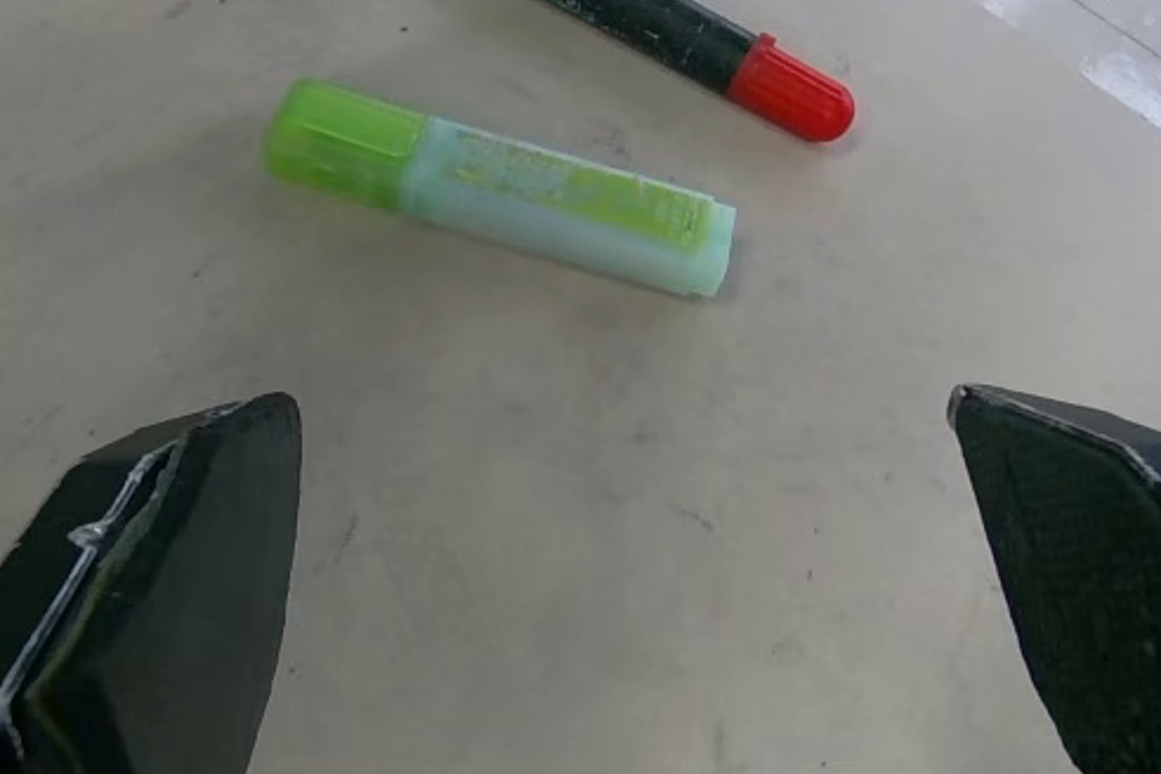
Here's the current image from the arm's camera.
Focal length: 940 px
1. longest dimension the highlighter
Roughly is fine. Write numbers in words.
Ten centimetres.
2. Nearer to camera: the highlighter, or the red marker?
The highlighter.
